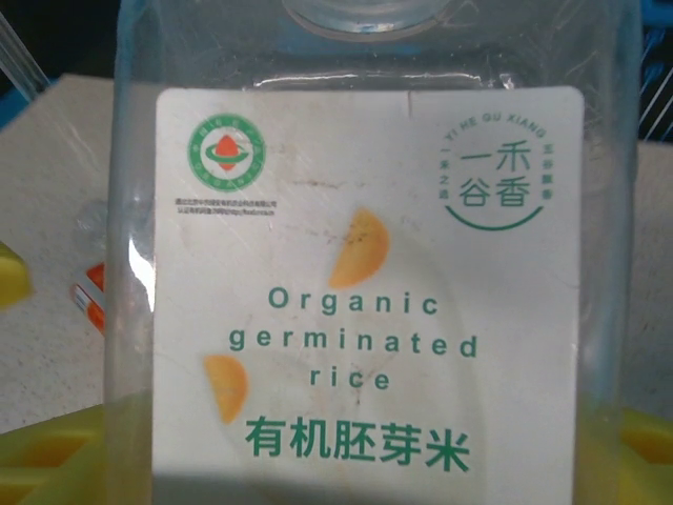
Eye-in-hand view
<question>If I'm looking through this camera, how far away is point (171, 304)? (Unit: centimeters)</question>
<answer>6.1 centimeters</answer>
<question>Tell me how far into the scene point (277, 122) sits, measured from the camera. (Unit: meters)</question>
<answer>0.061 meters</answer>
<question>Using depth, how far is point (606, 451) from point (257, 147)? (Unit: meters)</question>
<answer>0.068 meters</answer>
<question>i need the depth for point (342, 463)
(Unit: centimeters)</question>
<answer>5.7 centimeters</answer>
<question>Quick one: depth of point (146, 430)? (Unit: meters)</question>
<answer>0.064 meters</answer>
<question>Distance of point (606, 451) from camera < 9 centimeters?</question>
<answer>yes</answer>
